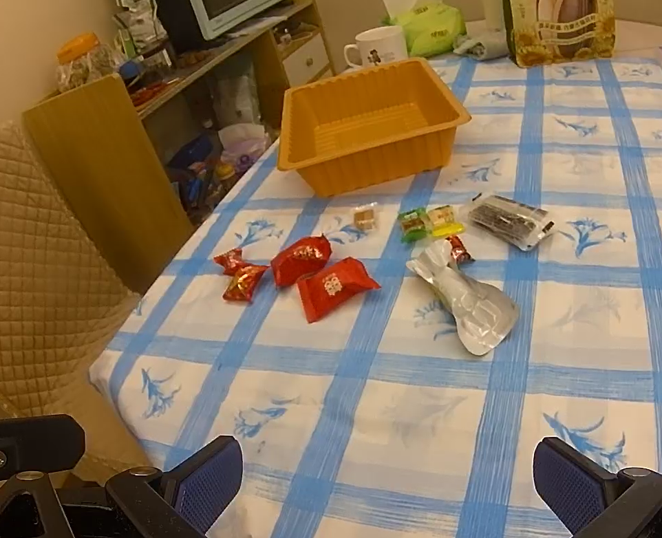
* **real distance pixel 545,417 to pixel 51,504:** 32 cm
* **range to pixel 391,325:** 42 cm
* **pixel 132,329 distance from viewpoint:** 53 cm
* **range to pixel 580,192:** 49 cm
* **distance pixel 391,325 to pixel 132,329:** 29 cm
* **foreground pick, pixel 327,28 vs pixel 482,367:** pixel 482,367
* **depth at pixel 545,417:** 31 cm
